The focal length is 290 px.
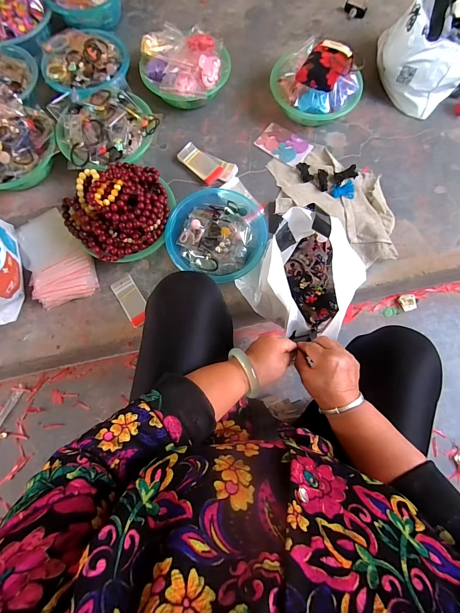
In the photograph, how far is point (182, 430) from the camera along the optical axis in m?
0.342

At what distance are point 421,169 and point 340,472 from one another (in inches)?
33.98

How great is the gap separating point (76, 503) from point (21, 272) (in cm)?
60.4

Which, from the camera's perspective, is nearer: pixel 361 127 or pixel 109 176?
pixel 109 176

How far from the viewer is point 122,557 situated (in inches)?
7.28

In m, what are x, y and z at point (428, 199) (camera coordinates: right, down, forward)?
(0.540, -0.291, 0.781)

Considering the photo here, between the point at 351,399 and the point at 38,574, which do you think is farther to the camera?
the point at 351,399

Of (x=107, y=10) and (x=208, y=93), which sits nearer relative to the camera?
(x=208, y=93)

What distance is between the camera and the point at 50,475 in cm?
26.7

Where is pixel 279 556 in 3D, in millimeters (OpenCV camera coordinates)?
(33, 166, 191)

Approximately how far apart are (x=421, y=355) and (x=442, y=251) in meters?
0.428

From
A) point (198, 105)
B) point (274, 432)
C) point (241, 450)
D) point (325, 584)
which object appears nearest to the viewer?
point (325, 584)

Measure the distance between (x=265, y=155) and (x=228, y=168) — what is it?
0.380 feet

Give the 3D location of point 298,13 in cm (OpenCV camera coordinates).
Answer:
(22.6, -96.6, 94.8)

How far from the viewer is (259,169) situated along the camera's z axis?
0.780m

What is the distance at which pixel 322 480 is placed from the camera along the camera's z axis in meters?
0.259

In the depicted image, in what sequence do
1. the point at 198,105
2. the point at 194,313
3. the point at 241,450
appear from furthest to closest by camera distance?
1. the point at 198,105
2. the point at 194,313
3. the point at 241,450

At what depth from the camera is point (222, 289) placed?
697 millimetres

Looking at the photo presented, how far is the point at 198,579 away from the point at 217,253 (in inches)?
22.13

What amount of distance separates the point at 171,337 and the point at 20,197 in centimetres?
65.2

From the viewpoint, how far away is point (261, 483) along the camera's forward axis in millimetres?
246

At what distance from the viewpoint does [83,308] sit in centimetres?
69.2

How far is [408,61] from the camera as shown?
0.765 meters
